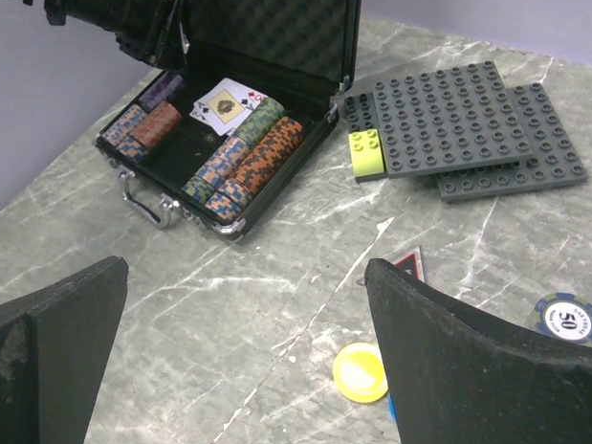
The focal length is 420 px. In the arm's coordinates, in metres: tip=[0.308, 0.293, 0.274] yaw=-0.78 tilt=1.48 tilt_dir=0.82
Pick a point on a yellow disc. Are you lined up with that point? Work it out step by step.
Yellow disc: pixel (361, 382)
Where the gripper would land if lowered vertically: (350, 403)
Offset right in the image ≈ 0.011 m
Offset up in the image ≈ 0.015 m
Image right, in the arm's axes = (cos(yaw), sin(yaw)) = (cos(-0.78), sin(-0.78)) = (0.711, -0.703)
Image up, in the arm's axes = (-sin(yaw), cos(yaw)) = (0.703, 0.711)
Move = offset right · image right + offset up · image up = 0.011 · (0.711, -0.703) + 0.015 · (0.703, 0.711) = (0.018, 0.003) m
Target = tip + move = (0.308, 0.293) + (0.018, 0.003) = (0.326, 0.296) m
Length of the move = √(0.018² + 0.003²) = 0.018 m
Lined up (within 0.02 m)? 0.018 < 0.02, so yes
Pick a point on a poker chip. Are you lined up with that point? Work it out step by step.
Poker chip: pixel (566, 318)
Where the gripper would land if lowered vertically: (350, 403)
Offset right in the image ≈ 0.160 m
Offset up in the image ≈ 0.033 m
Image right, in the arm's axes = (cos(yaw), sin(yaw)) = (cos(-0.78), sin(-0.78)) = (0.711, -0.703)
Image up, in the arm's axes = (-sin(yaw), cos(yaw)) = (0.703, 0.711)
Move = offset right · image right + offset up · image up = 0.160 · (0.711, -0.703) + 0.033 · (0.703, 0.711) = (0.137, -0.089) m
Target = tip + move = (0.308, 0.293) + (0.137, -0.089) = (0.445, 0.204) m
Length of the move = √(0.137² + (-0.089)²) = 0.163 m
Lined up (within 0.02 m)? 0.163 ≥ 0.02, so no
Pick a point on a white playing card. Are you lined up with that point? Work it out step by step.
White playing card: pixel (226, 106)
Where the gripper would land if lowered vertically: (350, 403)
Offset right in the image ≈ -0.118 m
Offset up in the image ≈ 0.370 m
Image right, in the arm's axes = (cos(yaw), sin(yaw)) = (cos(-0.78), sin(-0.78)) = (0.711, -0.703)
Image up, in the arm's axes = (-sin(yaw), cos(yaw)) = (0.703, 0.711)
Move = offset right · image right + offset up · image up = -0.118 · (0.711, -0.703) + 0.370 · (0.703, 0.711) = (0.176, 0.346) m
Target = tip + move = (0.308, 0.293) + (0.176, 0.346) = (0.484, 0.639) m
Length of the move = √(0.176² + 0.346²) = 0.388 m
Lined up (within 0.02 m)? 0.388 ≥ 0.02, so no
